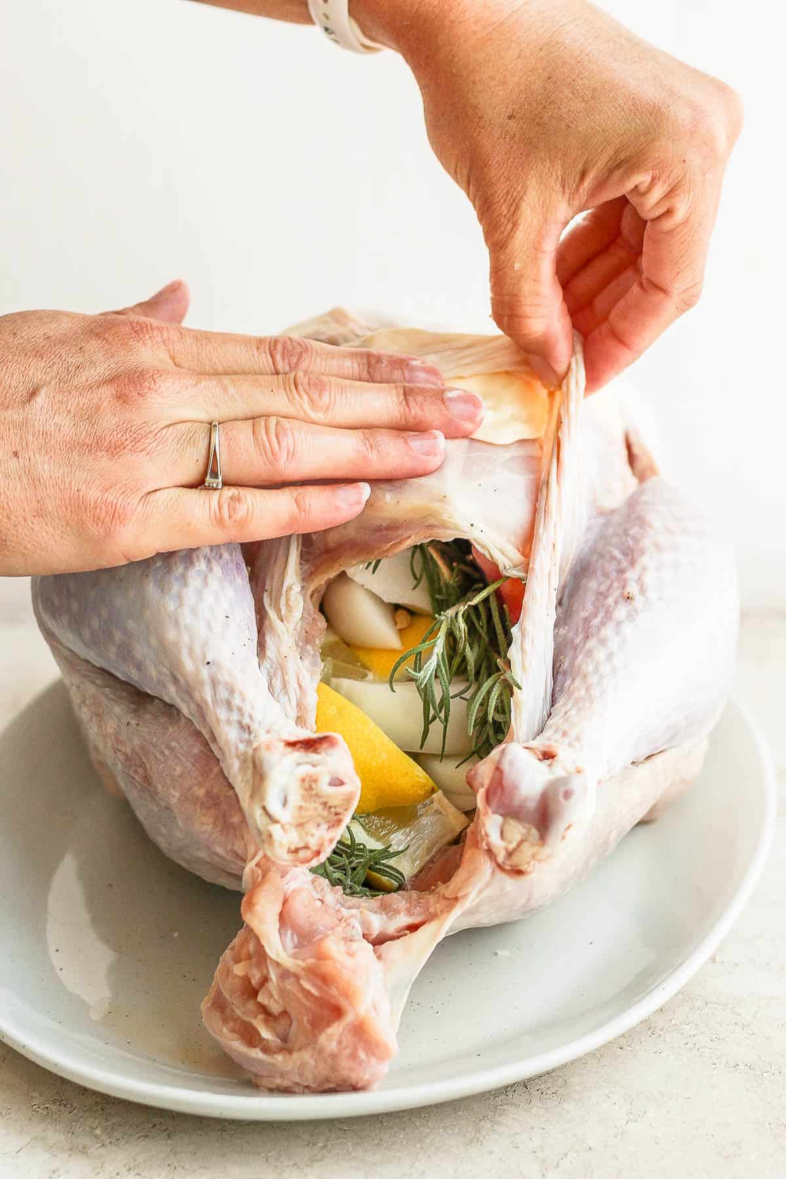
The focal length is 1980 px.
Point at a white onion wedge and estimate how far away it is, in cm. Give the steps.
Position in the image: (405, 716)
Endpoints: (330, 682), (471, 745)
Span in the image = sqrt((471 - 330)^2 + (745 - 682)^2) = 154 px
Actual span: about 4.9 cm
Depth = focal length * actual span / span in the image = 1980 * 4.9 / 154 = 63.0 cm
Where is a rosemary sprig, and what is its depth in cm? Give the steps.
Position in the image: (461, 646)
Endpoints: (447, 545), (475, 754)
Span in the image = sqrt((475 - 447)^2 + (754 - 545)^2) = 211 px
Actual span: about 6.7 cm
Depth = focal length * actual span / span in the image = 1980 * 6.7 / 211 = 62.9 cm
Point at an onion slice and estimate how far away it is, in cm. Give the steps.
Position in the image: (359, 616)
Endpoints: (328, 586), (399, 650)
Span in the image = sqrt((399 - 328)^2 + (650 - 586)^2) = 96 px
Actual span: about 3.1 cm
Depth = focal length * actual span / span in the image = 1980 * 3.1 / 96 = 63.9 cm
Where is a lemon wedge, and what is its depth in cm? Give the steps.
Position in the image: (373, 756)
Endpoints: (317, 684), (414, 804)
Span in the image = sqrt((414 - 317)^2 + (804 - 684)^2) = 154 px
Actual span: about 4.8 cm
Depth = focal length * actual span / span in the image = 1980 * 4.8 / 154 = 61.7 cm
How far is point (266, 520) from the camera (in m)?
0.588
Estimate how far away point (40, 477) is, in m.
0.578
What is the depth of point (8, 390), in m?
0.588
